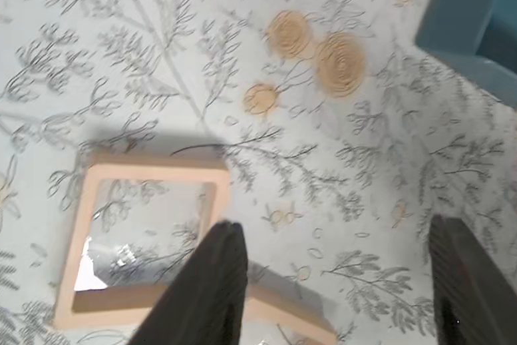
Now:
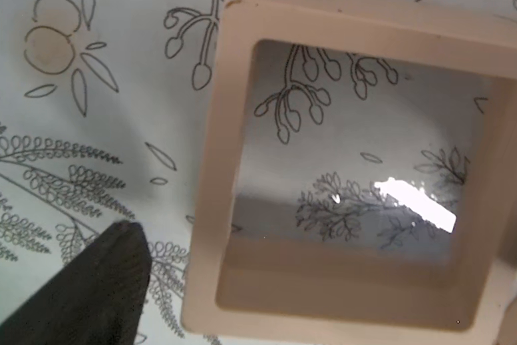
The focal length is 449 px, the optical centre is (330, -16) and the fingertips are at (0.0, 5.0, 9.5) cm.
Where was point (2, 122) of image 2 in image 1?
out of view
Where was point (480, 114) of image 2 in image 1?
[202, 202]
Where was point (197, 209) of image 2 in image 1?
[59, 275]
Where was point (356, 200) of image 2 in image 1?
[143, 257]
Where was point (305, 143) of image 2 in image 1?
[117, 230]
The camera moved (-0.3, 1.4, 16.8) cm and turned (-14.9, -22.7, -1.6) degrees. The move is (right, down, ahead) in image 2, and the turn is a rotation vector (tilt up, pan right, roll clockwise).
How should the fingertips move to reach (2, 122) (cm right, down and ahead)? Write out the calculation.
Same point in image 1: out of view, so can't triangulate
Estimated depth ≈ 10.1 cm
Right of the camera ≈ -7.4 cm
Down from the camera ≈ 2.9 cm
From the fingertips = (right, down, depth) - fingertips = (-7.4, 2.9, 10.1) - (0.0, 5.0, 9.5) = (-7.4, -2.1, 0.6) cm
If I closed now, would that point be between the fingertips? no
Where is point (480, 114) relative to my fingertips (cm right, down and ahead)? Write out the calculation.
Same point in image 1: (202, 202)
Lens distortion: small
With the camera's turn undone = (202, 202) rotated by (14.9, 22.7, 1.6) degrees = (383, 65)
Parallax in x = 383 - 480 = -97 px
Pixels from centre = 383 - 330 = 53 px
Depth = (focal length * move right - pixels from centre * move ahead) / parallax = (449 * (-0.3) - 53 * 16.8) / (-97) = (-134.7 - 890.4) / (-97) = -1025.1 / (-97) = 10.6 cm
Right of the camera ≈ 3.5 cm
Down from the camera ≈ 2.8 cm
From the fingertips = (right, down, depth) - fingertips = (3.5, 2.8, 10.6) - (0.0, 5.0, 9.5) = (3.5, -2.2, 1.1) cm
If I closed now, would that point be between the fingertips? no
